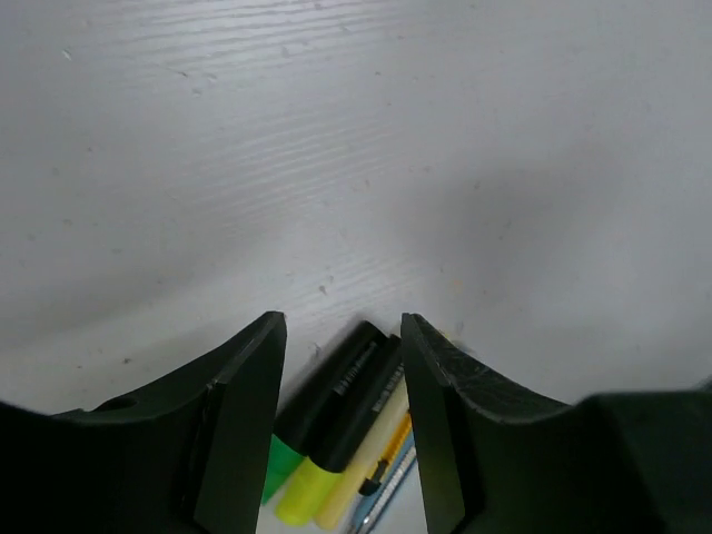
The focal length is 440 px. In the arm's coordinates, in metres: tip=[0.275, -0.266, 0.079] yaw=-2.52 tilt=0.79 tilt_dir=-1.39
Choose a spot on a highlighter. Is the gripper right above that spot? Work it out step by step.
Highlighter: pixel (303, 423)
Spot straight below the gripper: (290, 282)
Gap right in the image ≈ 0.000 m
Gap up in the image ≈ -0.067 m
Image right, in the arm's axes = (cos(yaw), sin(yaw)) = (cos(-2.52), sin(-2.52)) = (-0.813, -0.582)
Image up, in the arm's axes = (-sin(yaw), cos(yaw)) = (0.582, -0.813)
Move = gap right × image right + gap up × image up = 0.000 × (-0.813, -0.582) + (-0.067) × (0.582, -0.813) = (-0.039, 0.054) m
Goal = tip + move = (0.275, -0.266) + (-0.039, 0.054) = (0.236, -0.212) m
Distance to move = √((-0.039)² + 0.054²) = 0.067 m
Lined up (within 0.02 m)? 0.067 ≥ 0.02, so no
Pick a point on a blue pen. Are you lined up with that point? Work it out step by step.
Blue pen: pixel (372, 506)
Spot straight below the gripper: (290, 282)
Gap right in the image ≈ 0.044 m
Gap up in the image ≈ -0.141 m
Image right, in the arm's axes = (cos(yaw), sin(yaw)) = (cos(-2.52), sin(-2.52)) = (-0.813, -0.582)
Image up, in the arm's axes = (-sin(yaw), cos(yaw)) = (0.582, -0.813)
Move = gap right × image right + gap up × image up = 0.044 × (-0.813, -0.582) + (-0.141) × (0.582, -0.813) = (-0.118, 0.089) m
Goal = tip + move = (0.275, -0.266) + (-0.118, 0.089) = (0.157, -0.177) m
Distance to move = √((-0.118)² + 0.089²) = 0.148 m
Lined up (within 0.02 m)? 0.148 ≥ 0.02, so no
